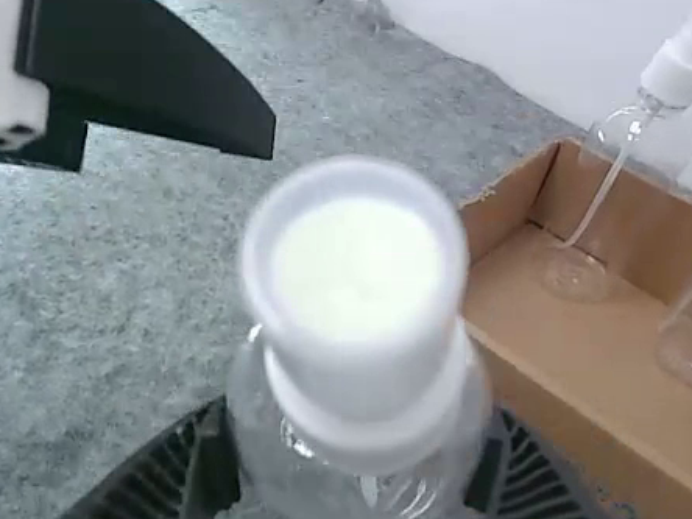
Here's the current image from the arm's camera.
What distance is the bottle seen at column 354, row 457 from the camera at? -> 94 mm
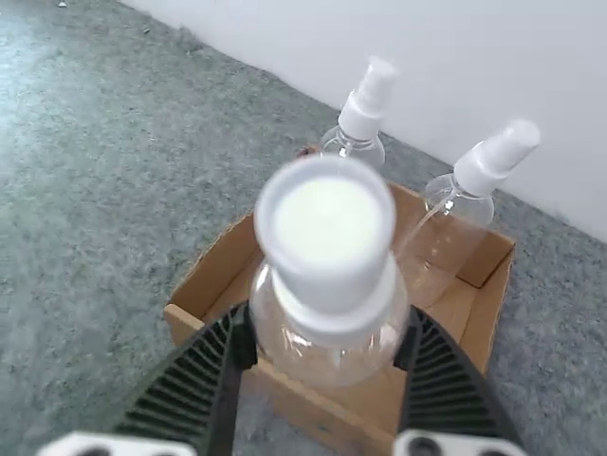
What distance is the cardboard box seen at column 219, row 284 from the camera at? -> 280 mm
